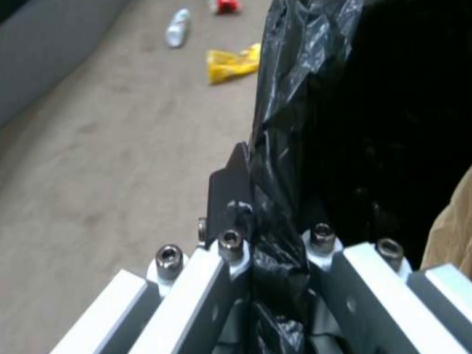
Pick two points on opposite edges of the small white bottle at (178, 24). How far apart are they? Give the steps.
Actual size ~ 12.4 cm
Endpoints: (171, 47), (184, 8)
Size in the image = sqrt((184 - 171)**2 + (47 - 8)**2) = 41 px
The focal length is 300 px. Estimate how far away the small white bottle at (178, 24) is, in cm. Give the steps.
Distance from the camera = focal length * actual size / size in the image = 300 * 12.4 / 41 = 90.7 cm
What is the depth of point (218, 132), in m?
0.675
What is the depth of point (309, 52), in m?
0.108
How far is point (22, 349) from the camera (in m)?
0.430
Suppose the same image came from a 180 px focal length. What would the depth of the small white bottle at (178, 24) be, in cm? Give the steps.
Distance from the camera = focal length * actual size / size in the image = 180 * 12.4 / 41 = 54.4 cm
